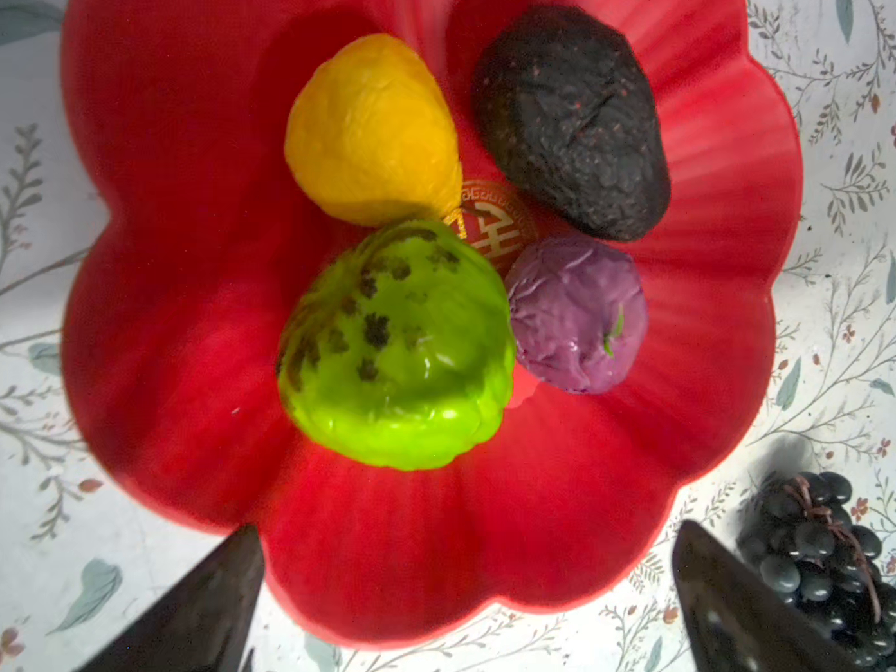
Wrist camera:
Query: Okay, and how long is the black avocado in cm? Tell me briefly.
Result: 8.5 cm.
Query: The black avocado and the bright green bumpy fruit: which is further from the camera? Tell me briefly.
Result: The black avocado, I'd say.
Query: Does the bright green bumpy fruit stretch wider than 9.1 cm? (Y/N)
Result: N
Query: Give the 3D distance separating the bright green bumpy fruit near (398, 349) and the fruit bowl near (214, 5). [cm] Tell me briefly.
Result: approx 9.6 cm
Query: From the camera, how far is the fruit bowl near (214, 5) in cm? Tell me briefly.
Result: That's 11.2 cm.
